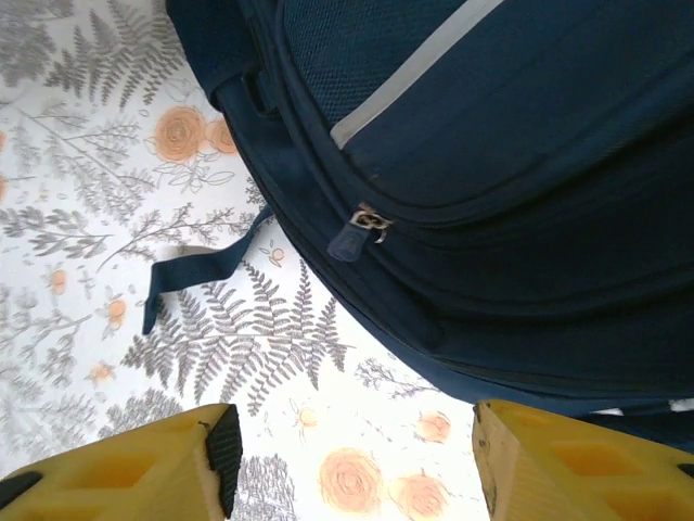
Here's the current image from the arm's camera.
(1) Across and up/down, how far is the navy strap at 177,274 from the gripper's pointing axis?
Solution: 4.2 inches to the left; 1.8 inches down
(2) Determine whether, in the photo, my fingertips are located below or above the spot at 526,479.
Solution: above
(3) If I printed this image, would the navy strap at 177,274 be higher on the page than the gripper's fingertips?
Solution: yes
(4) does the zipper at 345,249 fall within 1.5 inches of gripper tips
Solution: no
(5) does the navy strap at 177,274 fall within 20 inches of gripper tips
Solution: yes
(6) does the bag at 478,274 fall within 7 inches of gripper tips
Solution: yes
